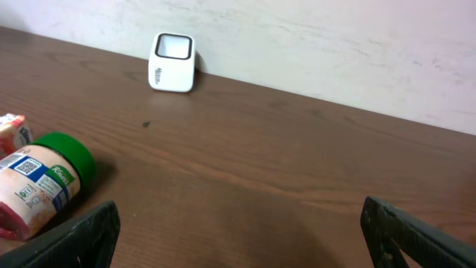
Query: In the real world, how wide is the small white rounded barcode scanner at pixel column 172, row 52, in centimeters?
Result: about 8.6 centimeters
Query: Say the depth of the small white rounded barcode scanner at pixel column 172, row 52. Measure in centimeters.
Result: about 49.2 centimeters
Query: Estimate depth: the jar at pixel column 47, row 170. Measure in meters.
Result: about 0.210 meters
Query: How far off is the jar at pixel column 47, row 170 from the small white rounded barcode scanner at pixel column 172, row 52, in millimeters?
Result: about 346 millimeters
